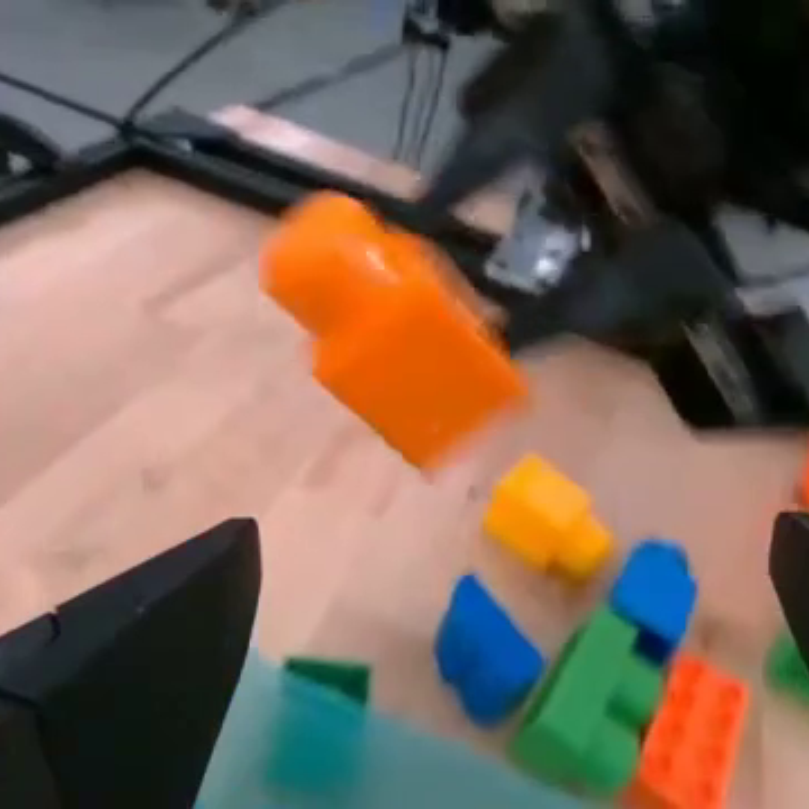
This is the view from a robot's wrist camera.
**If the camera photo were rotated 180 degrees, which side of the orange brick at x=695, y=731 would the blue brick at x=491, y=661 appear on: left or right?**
right

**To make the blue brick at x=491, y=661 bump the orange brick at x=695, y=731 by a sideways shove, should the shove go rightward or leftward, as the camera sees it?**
rightward

